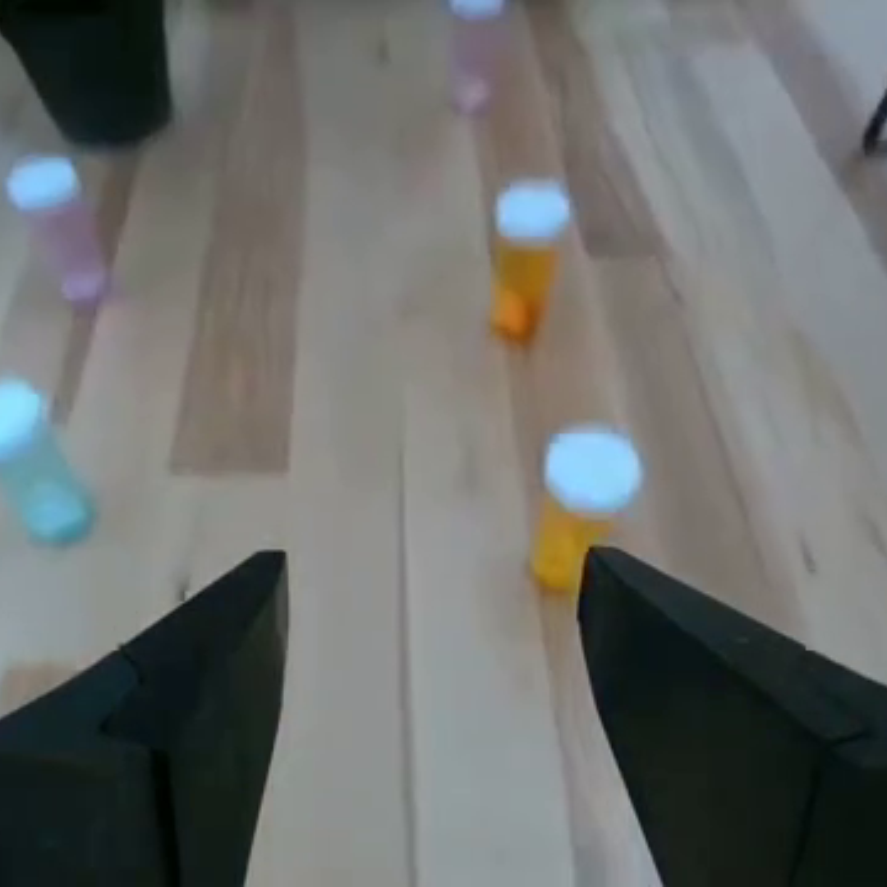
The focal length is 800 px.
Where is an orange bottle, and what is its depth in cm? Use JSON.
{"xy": [530, 205], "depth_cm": 29.4}
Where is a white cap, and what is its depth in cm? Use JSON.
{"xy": [590, 459], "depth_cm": 22.7}
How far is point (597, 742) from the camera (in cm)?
24.0
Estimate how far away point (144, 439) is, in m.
0.32
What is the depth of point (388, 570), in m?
0.28
